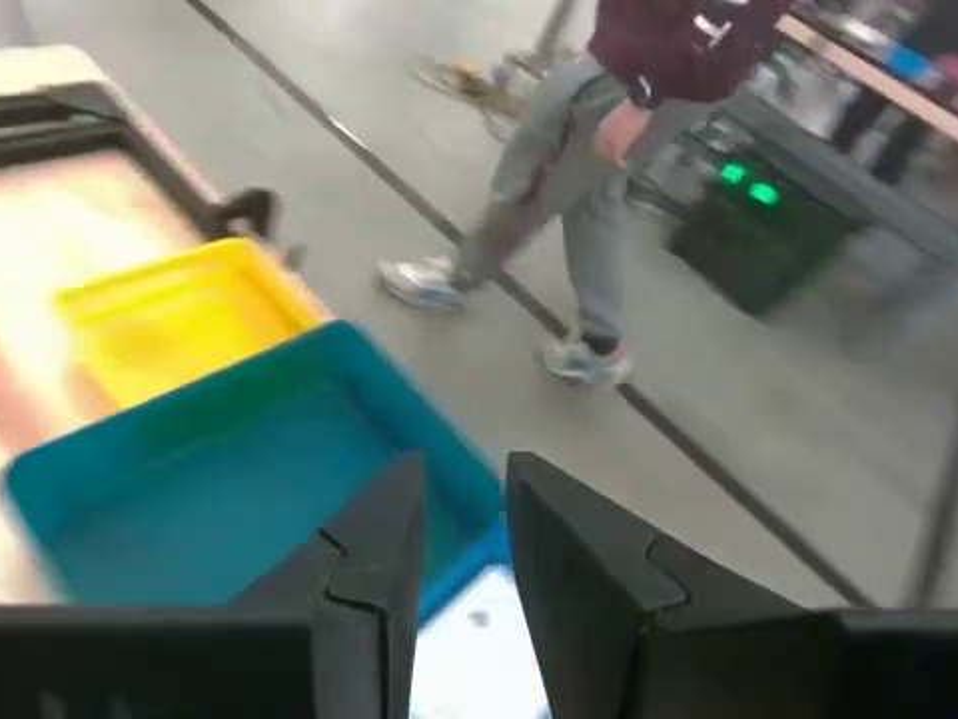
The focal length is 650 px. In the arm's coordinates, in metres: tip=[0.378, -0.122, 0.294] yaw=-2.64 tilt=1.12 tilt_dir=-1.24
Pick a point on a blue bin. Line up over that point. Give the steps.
Blue bin: pixel (170, 500)
Where the gripper would land: below the picture
Error right in the picture: about -0.062 m
Error up in the picture: about 0.153 m
Picture right, in the arm's axes = (cos(yaw), sin(yaw)) = (cos(-2.64), sin(-2.64)) = (-0.877, -0.481)
Picture up, in the arm's axes = (-sin(yaw), cos(yaw)) = (0.481, -0.877)
Move = error right * picture right + error up * picture up = -0.062 * (-0.877, -0.481) + 0.153 * (0.481, -0.877) = (0.128, -0.104) m
Goal = tip + move = (0.378, -0.122) + (0.128, -0.104) = (0.506, -0.226) m
Distance to move = sqrt(0.128^2 + (-0.104)^2) = 0.165 m
Already lined up (within 0.02 m)? 0.165 >= 0.02, so no
